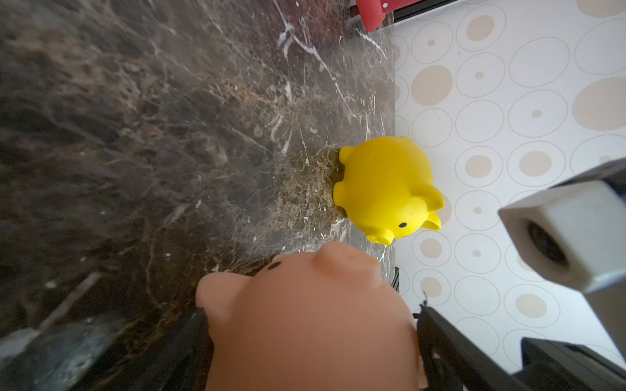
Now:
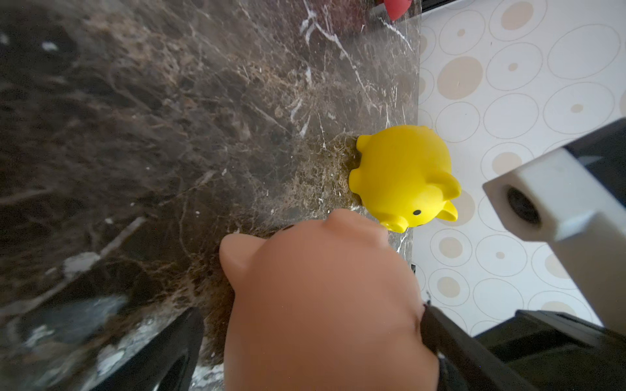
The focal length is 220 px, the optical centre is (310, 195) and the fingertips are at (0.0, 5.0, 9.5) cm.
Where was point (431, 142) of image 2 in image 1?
[412, 154]
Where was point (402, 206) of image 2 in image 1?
[387, 219]
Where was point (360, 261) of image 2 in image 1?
[354, 306]
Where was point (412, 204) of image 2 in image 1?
[398, 217]
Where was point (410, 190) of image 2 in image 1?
[395, 203]
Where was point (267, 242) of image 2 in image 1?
[250, 282]
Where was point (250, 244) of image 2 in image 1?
[231, 286]
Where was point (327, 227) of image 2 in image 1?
[317, 267]
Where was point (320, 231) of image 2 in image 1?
[309, 272]
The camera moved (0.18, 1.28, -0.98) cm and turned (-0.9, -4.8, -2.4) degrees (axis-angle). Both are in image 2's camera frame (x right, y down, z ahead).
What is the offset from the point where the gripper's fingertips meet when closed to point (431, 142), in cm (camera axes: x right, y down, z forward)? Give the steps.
In image 1: (412, 154)
Lens distortion: small
Without the rotation = (412, 154) rotated by (0.9, 4.8, 2.4) degrees = (438, 153)
Shift in y = 153 - 142 = 11 px
Pixels from centre = 153 - 195 = -42 px
Depth = (focal length * move down - pixels from centre * move ahead) / shift = (220 * 1.28 - (-42) * (-0.98)) / 11 = (281.6 - 41.16) / 11 = 240.44 / 11 = 21.9 cm
Right of the camera: about 12.1 cm
Down from the camera: about -4.9 cm
From the fingertips = (right, down, depth) - fingertips = (12.1, -4.9, 21.9) - (0.0, 5.0, 9.5) = (12.1, -9.9, 12.4) cm
Between the fingers? no
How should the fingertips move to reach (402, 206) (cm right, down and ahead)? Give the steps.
In image 1: (387, 219)
Lens distortion: small
Without the rotation = (387, 219) rotated by (0.9, 4.8, 2.4) degrees = (407, 220)
Shift in y = 220 - 206 = 14 px
Pixels from centre = 220 - 195 = 25 px
Depth = (focal length * move down - pixels from centre * move ahead) / shift = (220 * 1.28 - 25 * (-0.98)) / 14 = (281.6 - (-24.5)) / 14 = 306.1 / 14 = 21.9 cm
Right of the camera = (x - centre x) * depth / focal length = (402 - 310) * 21.9 / 220 = 9.2 cm
Down from the camera = (y - centre y) * depth / focal length = (206 - 195) * 21.9 / 220 = 1.1 cm
From the fingertips = (right, down, depth) - fingertips = (9.2, 1.1, 21.9) - (0.0, 5.0, 9.5) = (9.2, -3.9, 12.4) cm
Between the fingers? no
